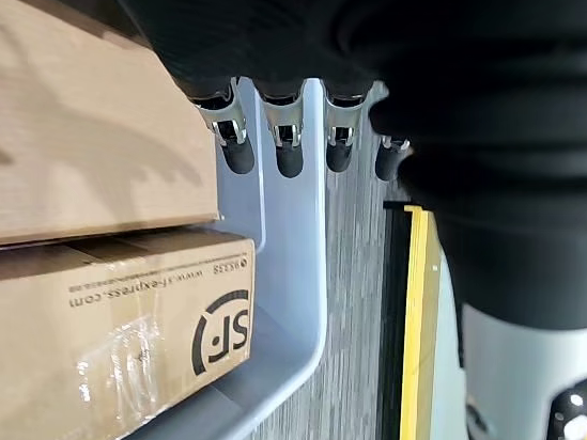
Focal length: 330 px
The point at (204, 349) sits 11 inches from the camera.
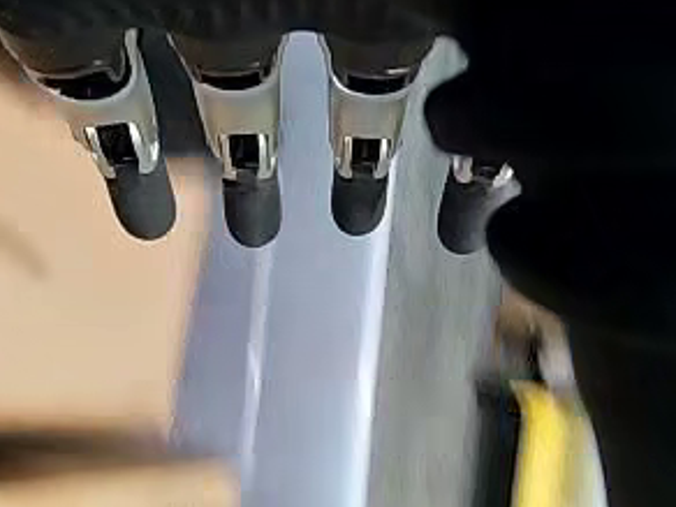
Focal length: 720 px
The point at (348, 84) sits 6 inches from the camera.
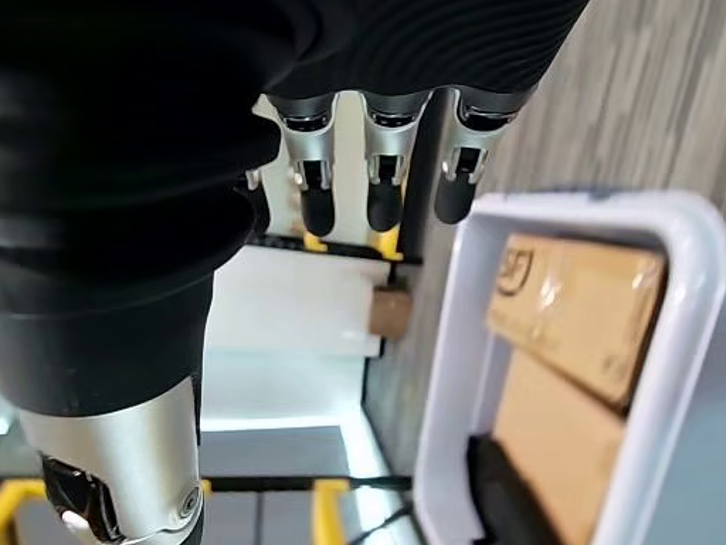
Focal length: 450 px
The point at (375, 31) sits 3 inches from the camera.
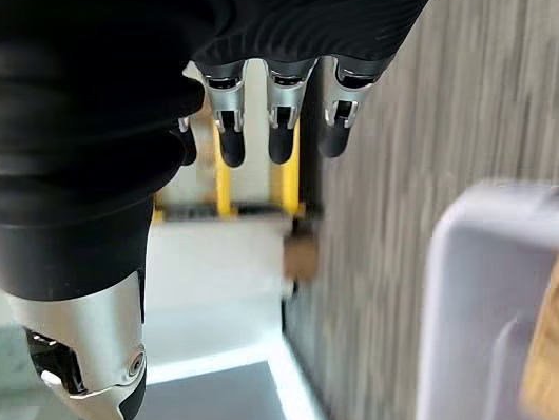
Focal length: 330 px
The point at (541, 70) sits 21 inches from the camera.
